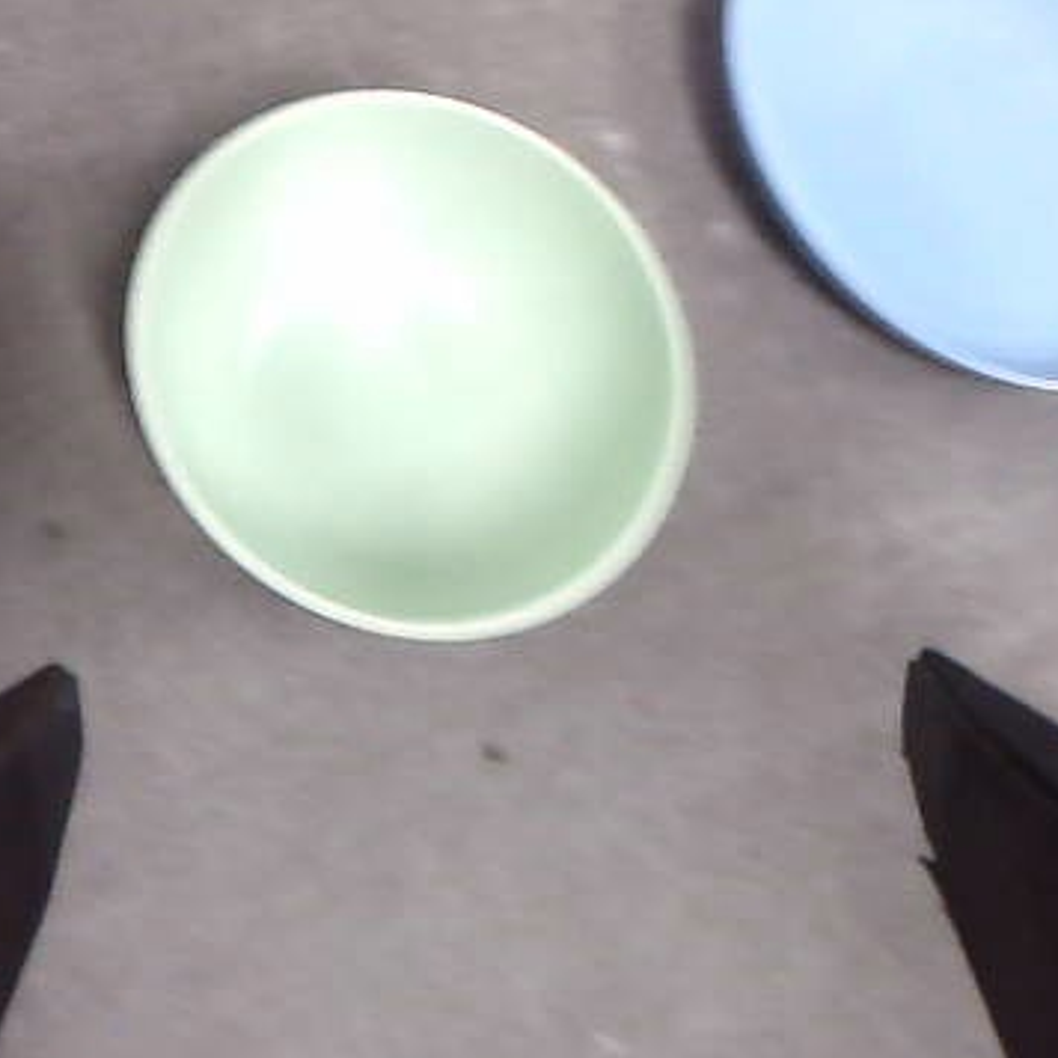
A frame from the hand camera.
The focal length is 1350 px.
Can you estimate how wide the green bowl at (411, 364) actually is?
138 mm
